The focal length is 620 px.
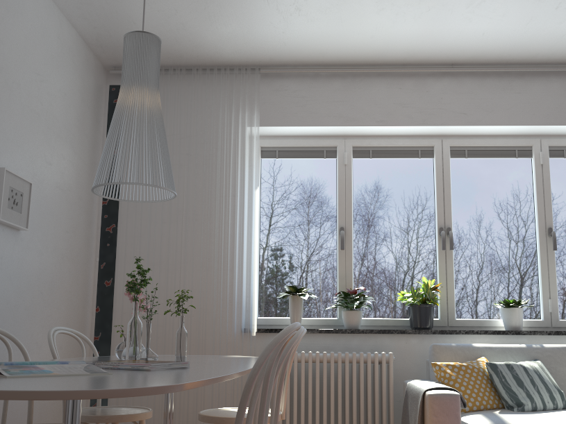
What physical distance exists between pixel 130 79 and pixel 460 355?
9.14 ft

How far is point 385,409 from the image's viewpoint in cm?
401

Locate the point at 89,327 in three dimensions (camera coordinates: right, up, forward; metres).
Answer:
(-1.39, -0.83, 4.43)

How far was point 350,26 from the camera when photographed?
13.5 feet

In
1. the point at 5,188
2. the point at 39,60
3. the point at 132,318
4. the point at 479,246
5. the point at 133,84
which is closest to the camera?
the point at 133,84

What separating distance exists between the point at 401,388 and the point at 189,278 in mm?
1692

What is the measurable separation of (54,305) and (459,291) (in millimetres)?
2862

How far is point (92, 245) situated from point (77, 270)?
0.33 meters

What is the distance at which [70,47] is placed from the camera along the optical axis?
13.6 ft

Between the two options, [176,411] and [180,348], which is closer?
[180,348]

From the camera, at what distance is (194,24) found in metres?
4.12

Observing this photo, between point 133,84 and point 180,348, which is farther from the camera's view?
point 180,348

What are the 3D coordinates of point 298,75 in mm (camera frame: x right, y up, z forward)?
(123, 1046, 4756)

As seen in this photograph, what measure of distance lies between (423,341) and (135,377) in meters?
3.14

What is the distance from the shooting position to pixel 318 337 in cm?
435

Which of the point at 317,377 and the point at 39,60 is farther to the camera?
the point at 317,377

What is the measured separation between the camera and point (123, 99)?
2191mm

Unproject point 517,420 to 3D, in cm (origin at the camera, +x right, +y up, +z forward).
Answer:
(124, -110, 320)

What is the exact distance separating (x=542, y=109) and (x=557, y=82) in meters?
0.24

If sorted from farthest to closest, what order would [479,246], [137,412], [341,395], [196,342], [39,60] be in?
[479,246] > [196,342] > [341,395] > [39,60] > [137,412]

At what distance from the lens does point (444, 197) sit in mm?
4736

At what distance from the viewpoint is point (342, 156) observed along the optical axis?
4834mm

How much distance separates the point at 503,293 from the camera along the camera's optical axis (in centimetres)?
459
